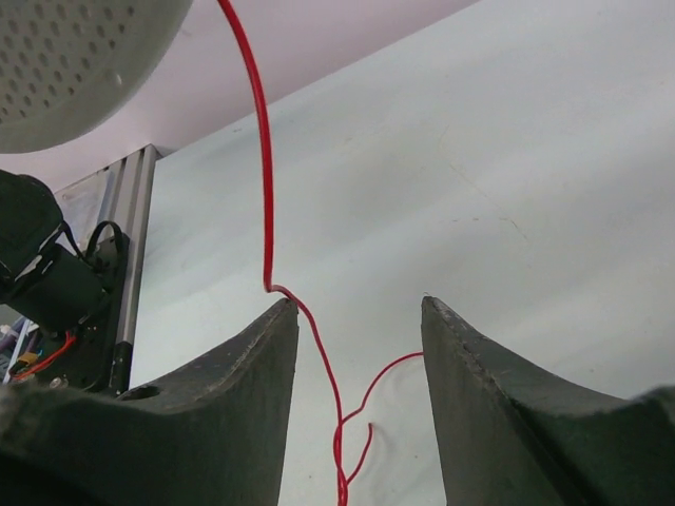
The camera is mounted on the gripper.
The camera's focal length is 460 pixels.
Give me the range from the camera to the spot at (535, 76). Round it.
42cm
Q: distance between the spot at (252, 219) and the spot at (360, 329)? Round it.
18cm
the spot at (73, 461) vs the spot at (252, 219), which is further away
The spot at (252, 219)
Find the distance between the spot at (360, 329) and the camera. Round it.
30cm
distance from the spot at (640, 93) to the spot at (302, 137)? Round it.
32cm
What is the distance between the camera and the spot at (193, 84)? Round it.
62cm
Camera-wise, the spot at (640, 93) or the spot at (302, 137), which is closer?
The spot at (640, 93)
How far are the spot at (535, 76) and the spot at (73, 461) from each other? Round it.
47cm
